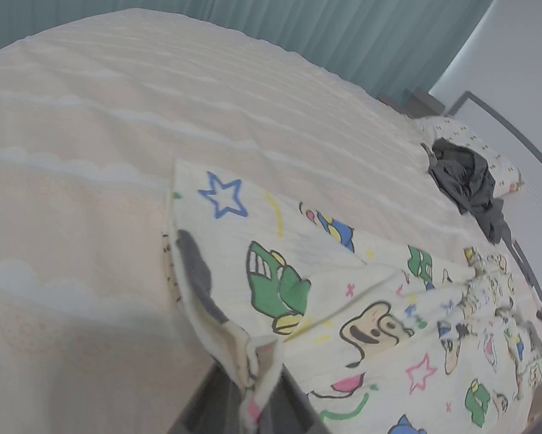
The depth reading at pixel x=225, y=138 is 192 mm.
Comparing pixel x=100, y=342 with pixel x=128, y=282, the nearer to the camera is pixel x=100, y=342.
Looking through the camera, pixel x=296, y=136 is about 258 mm away.
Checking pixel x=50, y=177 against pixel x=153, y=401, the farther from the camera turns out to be pixel x=50, y=177.
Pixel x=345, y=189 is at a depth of 226 mm.
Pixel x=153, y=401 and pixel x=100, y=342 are 30 mm apart.
